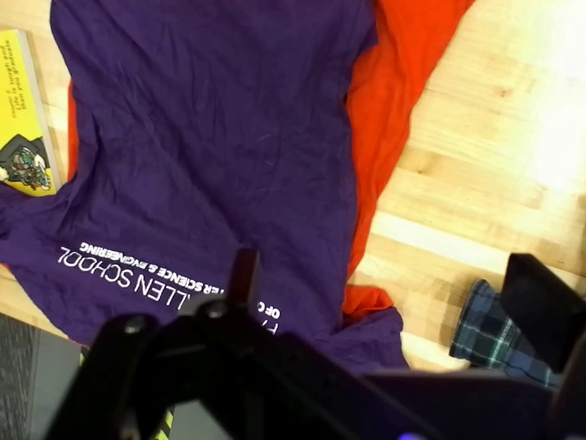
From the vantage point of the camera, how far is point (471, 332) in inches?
18.04

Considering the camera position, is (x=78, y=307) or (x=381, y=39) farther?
(x=78, y=307)

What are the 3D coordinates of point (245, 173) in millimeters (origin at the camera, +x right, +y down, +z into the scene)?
(-51, -50, 487)

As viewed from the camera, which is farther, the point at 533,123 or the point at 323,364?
the point at 533,123

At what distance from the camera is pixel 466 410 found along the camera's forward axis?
0.279 feet

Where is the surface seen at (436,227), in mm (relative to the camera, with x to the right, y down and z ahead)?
(153, 8, 475)

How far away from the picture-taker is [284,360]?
0.292 ft

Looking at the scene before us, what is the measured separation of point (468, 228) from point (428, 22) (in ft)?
0.68

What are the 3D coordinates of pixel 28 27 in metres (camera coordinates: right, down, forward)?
(-0.307, -0.223, 0.527)

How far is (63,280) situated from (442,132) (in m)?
0.49

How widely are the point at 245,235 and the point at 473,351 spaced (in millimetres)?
273

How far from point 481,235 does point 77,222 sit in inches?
18.41

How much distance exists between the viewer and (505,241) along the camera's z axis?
0.46 meters

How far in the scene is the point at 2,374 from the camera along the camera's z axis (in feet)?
6.28

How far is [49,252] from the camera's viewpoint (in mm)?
561

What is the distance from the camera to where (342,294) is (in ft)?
1.60

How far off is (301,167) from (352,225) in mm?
81

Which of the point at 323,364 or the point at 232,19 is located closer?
the point at 323,364

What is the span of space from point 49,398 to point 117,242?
1.70 m

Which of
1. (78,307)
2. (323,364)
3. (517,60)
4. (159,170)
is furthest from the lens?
(78,307)

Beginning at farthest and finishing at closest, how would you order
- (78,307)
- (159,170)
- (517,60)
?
(78,307), (159,170), (517,60)

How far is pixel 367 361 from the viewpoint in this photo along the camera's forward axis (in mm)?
495

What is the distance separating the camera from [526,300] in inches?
5.67
